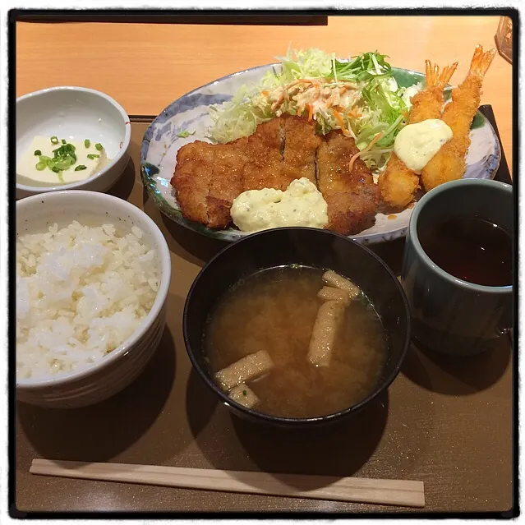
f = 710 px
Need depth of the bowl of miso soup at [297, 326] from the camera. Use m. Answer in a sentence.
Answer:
The camera is 0.388 m from the bowl of miso soup at [297, 326].
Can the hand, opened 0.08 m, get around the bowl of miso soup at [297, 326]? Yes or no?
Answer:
no
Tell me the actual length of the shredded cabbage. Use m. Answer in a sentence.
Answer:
I'd say 0.165 m.
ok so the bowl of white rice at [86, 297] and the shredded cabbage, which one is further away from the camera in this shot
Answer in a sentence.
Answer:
The shredded cabbage lies farther out.
